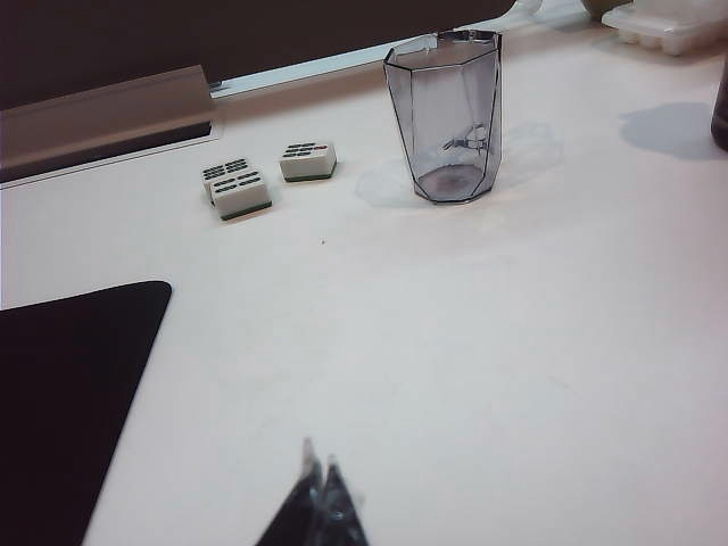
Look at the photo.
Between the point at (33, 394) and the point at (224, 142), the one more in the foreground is the point at (33, 394).
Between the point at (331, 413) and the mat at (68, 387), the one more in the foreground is the point at (331, 413).
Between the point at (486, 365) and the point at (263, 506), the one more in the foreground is the point at (263, 506).
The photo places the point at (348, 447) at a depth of 24 centimetres.
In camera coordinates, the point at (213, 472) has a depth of 24 centimetres.
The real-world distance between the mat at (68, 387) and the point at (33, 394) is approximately 2 centimetres.
